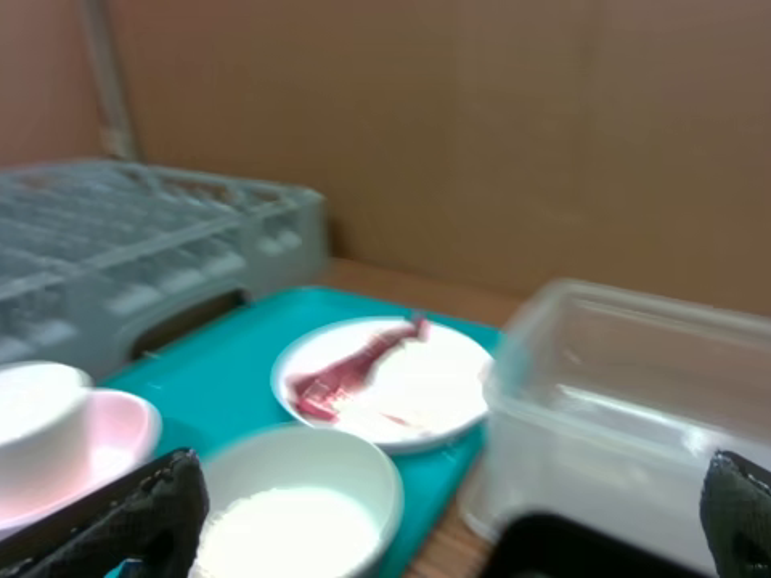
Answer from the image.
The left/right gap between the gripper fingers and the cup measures 22.7 cm to the left.
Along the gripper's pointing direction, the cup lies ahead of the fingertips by 14.1 cm.
